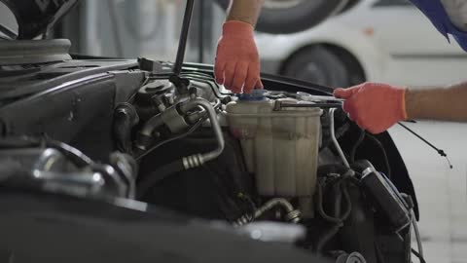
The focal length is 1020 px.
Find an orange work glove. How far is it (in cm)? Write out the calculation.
Location: (237, 58)
Edges: (234, 20), (240, 93)
Size in the image = sqrt((240 - 234)^2 + (93 - 20)^2) = 73 px
Actual size ≈ 17.5 cm
Distance from the camera = focal length * actual size / size in the image = 1020 * 17.5 / 73 = 244.5 cm
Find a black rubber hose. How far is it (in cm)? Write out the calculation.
Location: (159, 176)
Edges: (137, 191), (182, 161)
Size in the image = sqrt((182 - 137)^2 + (191 - 161)^2) = 54 px
Actual size ≈ 11.4 cm
Distance from the camera = focal length * actual size / size in the image = 1020 * 11.4 / 54 = 215.3 cm
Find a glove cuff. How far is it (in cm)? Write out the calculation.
Location: (403, 103)
Edges: (402, 88), (404, 120)
Size in the image = sqrt((404 - 402)^2 + (120 - 88)^2) = 32 px
Actual size ≈ 7.4 cm
Distance from the camera = focal length * actual size / size in the image = 1020 * 7.4 / 32 = 235.9 cm
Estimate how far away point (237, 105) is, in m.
2.268
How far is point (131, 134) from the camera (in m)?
2.213
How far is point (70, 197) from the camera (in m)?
1.541
